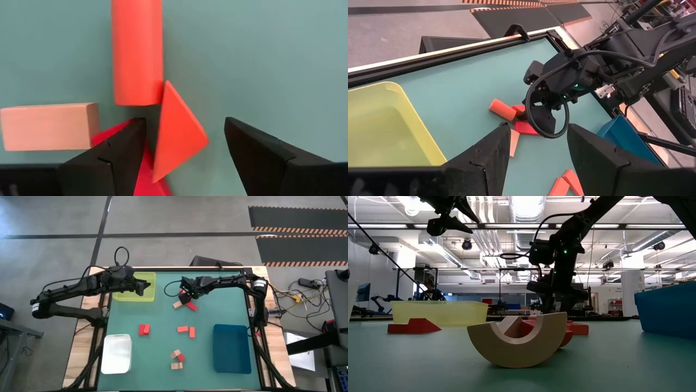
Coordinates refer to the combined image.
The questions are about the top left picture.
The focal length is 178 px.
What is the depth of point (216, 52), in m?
0.12
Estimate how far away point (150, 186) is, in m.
0.12
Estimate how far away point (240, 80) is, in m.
0.12
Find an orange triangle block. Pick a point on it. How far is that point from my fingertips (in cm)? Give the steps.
Where the fingertips would meet: at (190, 126), depth ~ 10.9 cm
Orange triangle block: at (177, 130), depth ~ 10.0 cm
Forward = object depth - fingertip depth = 10.0 - 10.9 = -0.9 cm
Right of the fingertips ~ -0.8 cm
Down from the fingertips ~ 0.1 cm
Straight-line distance = sqrt(forward**2 + right**2 + down**2) = sqrt((-0.9)**2 + (-0.8)**2 + 0.1**2) = 1.2 cm
